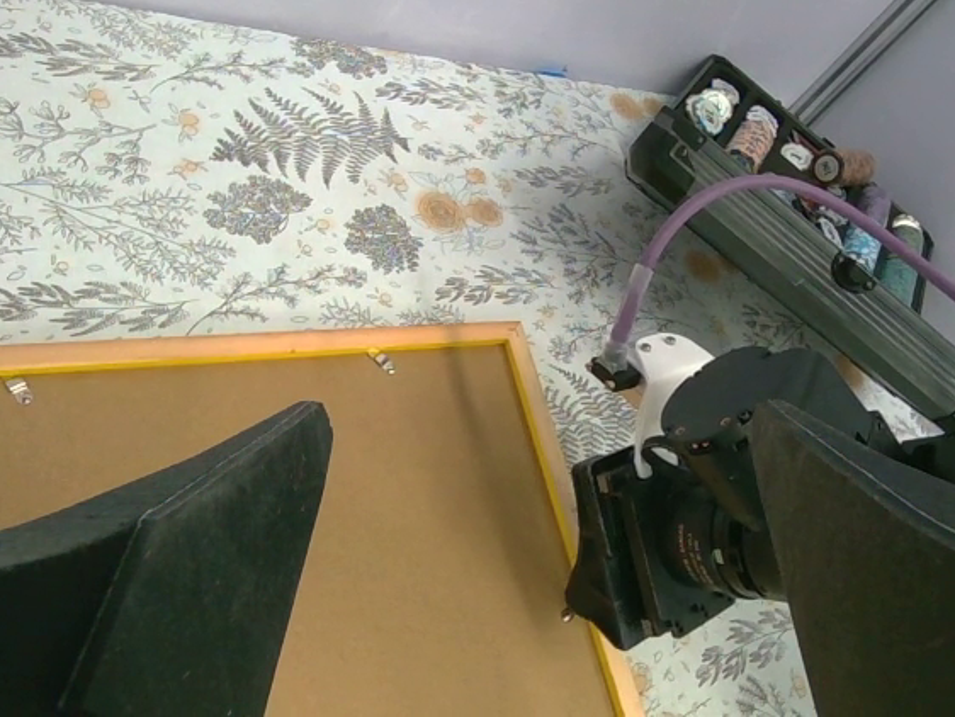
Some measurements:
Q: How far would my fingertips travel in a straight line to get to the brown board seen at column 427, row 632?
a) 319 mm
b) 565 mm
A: a) 319 mm
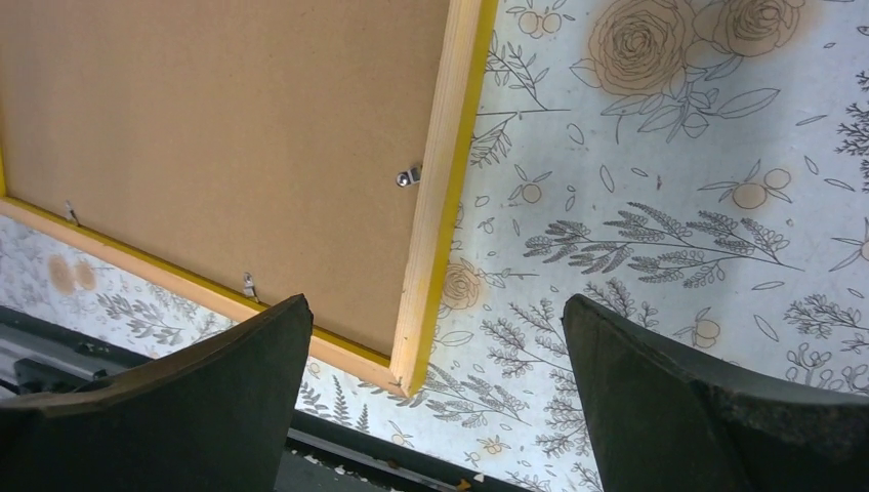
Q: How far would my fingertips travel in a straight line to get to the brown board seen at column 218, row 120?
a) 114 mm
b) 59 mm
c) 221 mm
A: c) 221 mm
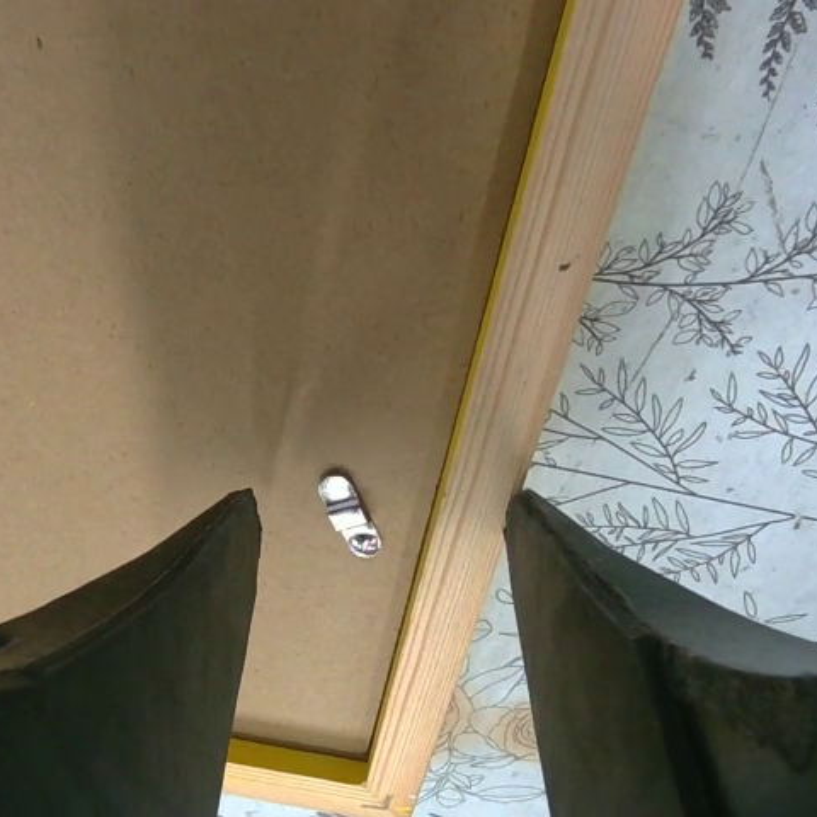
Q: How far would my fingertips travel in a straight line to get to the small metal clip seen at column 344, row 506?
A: 17 mm
